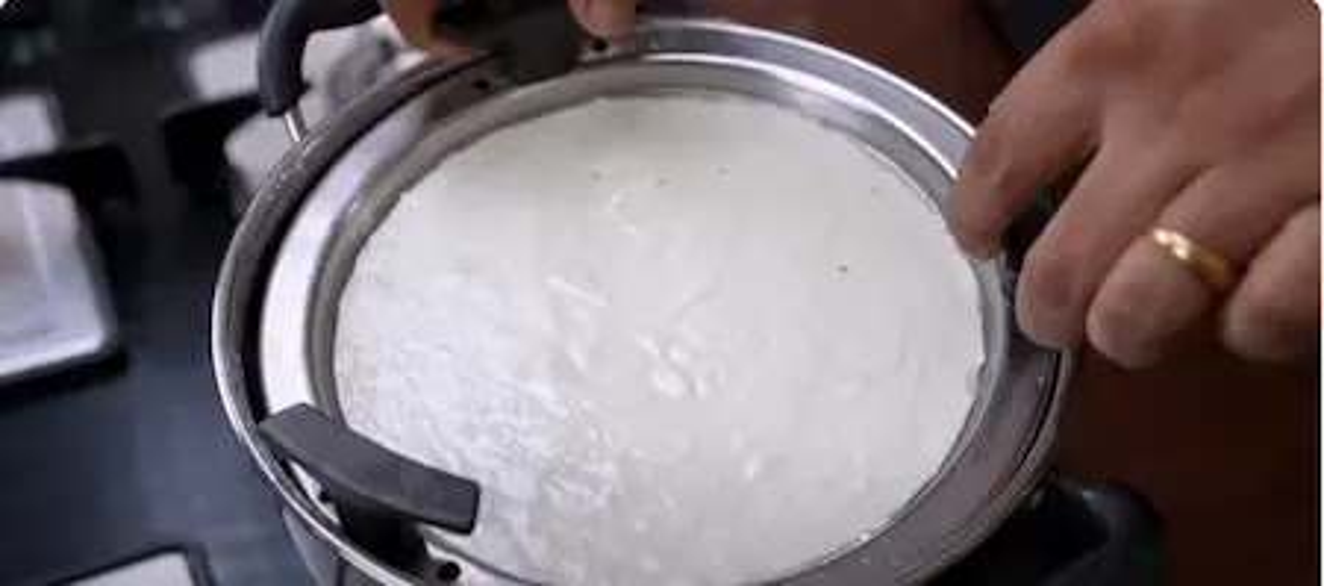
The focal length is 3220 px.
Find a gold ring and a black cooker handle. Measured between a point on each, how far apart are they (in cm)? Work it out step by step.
Gold ring: pixel (1196, 260), depth ≈ 74.8 cm
Black cooker handle: pixel (372, 472), depth ≈ 77.9 cm
Difference in the image plane ≈ 20.0 cm
Depth difference = 77.9 - 74.8 = 3.1 cm
Total distance = √(difference in the image plane² + depth difference²) = √(20.0² + 3.1²) = 20.2 cm
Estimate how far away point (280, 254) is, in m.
0.86
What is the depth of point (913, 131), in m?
0.89
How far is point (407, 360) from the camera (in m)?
0.85
